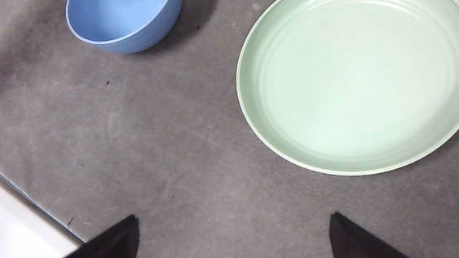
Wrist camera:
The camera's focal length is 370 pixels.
Input: whats the distance gripper tips -> the blue bowl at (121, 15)
Give it in mm. Just the number.
Output: 395
Input: Do I correct left or right to get aligned with the green plate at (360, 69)?
Output: right
Input: how far forward must the claw go to be level with the green plate
Give it in mm. Just the number.
Output: 230
